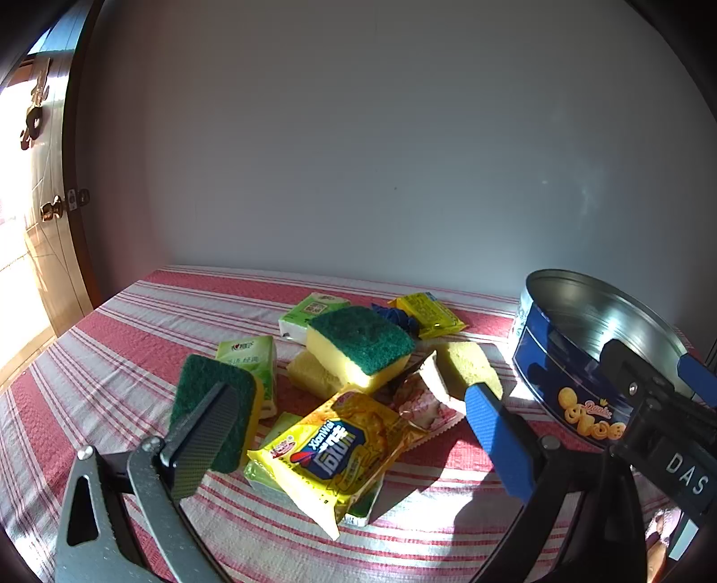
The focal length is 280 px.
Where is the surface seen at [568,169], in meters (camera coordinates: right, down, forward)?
(0.314, -0.197, 0.271)

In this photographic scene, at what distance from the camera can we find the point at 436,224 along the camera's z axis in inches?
15.48

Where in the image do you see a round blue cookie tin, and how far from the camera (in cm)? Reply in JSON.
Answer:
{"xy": [577, 385], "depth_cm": 17.3}

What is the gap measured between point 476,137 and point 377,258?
24.9 cm

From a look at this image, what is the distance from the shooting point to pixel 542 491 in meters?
0.047

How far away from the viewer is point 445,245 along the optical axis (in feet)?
1.327

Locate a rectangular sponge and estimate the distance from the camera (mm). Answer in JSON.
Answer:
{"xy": [361, 352], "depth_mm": 203}

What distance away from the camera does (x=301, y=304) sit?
325mm

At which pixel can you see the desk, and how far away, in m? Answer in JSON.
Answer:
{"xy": [134, 314], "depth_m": 0.355}

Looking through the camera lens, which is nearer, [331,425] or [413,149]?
[331,425]

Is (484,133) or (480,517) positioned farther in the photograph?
(484,133)

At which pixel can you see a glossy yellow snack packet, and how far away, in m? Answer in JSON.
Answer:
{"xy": [331, 457], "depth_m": 0.132}

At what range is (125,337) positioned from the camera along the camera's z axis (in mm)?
298

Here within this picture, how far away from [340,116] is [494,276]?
13.65 inches

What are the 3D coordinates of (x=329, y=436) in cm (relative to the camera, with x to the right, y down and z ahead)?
(-1.3, 7.2, 14.3)

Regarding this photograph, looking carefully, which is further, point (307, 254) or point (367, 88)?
point (307, 254)

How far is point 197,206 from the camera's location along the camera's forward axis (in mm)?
491

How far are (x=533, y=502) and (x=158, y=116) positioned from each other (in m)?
0.780

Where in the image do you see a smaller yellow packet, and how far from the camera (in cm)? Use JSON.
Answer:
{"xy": [425, 314], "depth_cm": 32.3}

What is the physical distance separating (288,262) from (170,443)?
454 mm

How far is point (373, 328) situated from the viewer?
224 millimetres

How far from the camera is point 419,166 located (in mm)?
358
